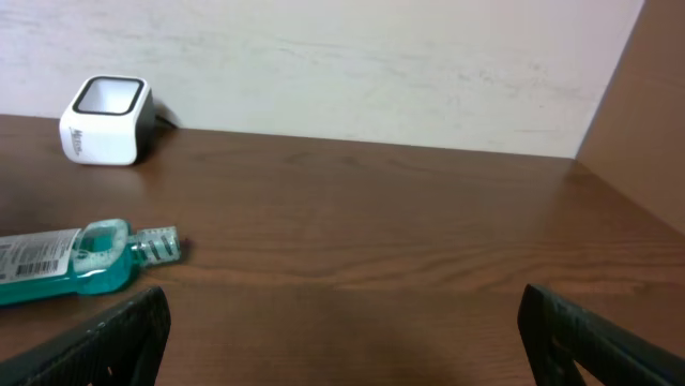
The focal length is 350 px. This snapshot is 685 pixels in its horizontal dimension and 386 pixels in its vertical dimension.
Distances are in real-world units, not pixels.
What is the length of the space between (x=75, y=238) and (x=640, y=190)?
71.4 cm

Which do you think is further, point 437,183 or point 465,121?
point 465,121

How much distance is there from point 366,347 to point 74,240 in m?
0.248

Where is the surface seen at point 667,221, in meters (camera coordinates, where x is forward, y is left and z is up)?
(0.481, -0.459, -0.042)

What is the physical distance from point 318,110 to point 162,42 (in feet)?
0.821

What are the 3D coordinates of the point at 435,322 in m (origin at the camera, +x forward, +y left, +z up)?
(0.292, -0.081, -0.110)

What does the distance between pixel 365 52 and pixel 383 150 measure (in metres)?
0.157

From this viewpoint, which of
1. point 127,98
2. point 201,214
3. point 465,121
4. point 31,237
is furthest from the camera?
point 465,121

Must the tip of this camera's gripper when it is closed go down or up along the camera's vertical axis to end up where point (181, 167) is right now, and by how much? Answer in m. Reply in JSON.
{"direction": "up", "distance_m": 0.067}

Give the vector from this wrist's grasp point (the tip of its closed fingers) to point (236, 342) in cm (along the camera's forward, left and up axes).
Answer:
(16.3, 7.7, -7.8)

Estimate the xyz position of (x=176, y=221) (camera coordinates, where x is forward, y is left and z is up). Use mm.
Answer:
(369, 174, -32)

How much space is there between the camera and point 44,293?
0.254 m

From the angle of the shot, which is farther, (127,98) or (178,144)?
(178,144)

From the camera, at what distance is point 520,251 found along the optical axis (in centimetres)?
38.9

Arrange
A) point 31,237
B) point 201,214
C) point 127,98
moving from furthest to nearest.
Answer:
point 127,98 → point 201,214 → point 31,237

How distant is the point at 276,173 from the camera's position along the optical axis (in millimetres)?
478

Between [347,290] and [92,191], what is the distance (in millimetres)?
320

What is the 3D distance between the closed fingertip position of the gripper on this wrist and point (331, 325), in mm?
198

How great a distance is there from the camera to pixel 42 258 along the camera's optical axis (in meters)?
0.260

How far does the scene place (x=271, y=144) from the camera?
21.93 inches

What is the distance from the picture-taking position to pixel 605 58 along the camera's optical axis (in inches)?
21.95

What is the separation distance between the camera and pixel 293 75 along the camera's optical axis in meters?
0.540

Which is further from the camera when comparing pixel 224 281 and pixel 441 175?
pixel 441 175

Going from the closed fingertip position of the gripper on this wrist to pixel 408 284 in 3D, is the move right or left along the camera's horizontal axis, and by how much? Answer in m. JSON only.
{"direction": "right", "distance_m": 0.065}

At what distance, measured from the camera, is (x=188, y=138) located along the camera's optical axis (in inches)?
21.28

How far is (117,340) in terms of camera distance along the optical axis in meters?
0.072

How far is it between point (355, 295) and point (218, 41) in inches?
16.44
